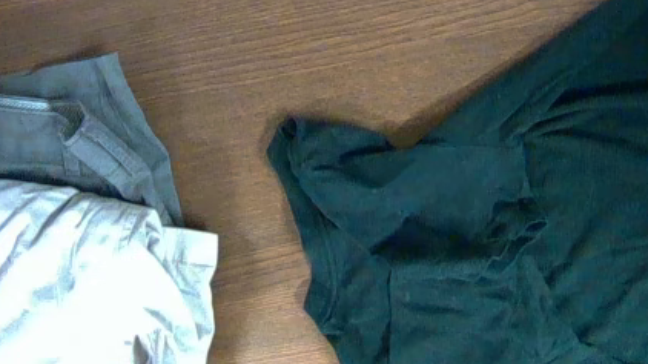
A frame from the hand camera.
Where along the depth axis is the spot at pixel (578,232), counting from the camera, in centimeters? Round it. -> 38 cm
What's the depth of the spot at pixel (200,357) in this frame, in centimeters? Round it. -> 39 cm
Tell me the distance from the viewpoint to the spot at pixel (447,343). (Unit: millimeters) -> 389 mm
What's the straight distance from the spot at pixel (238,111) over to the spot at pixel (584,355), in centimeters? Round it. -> 35 cm
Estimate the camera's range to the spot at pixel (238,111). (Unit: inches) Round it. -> 17 in
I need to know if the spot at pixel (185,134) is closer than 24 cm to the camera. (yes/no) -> No
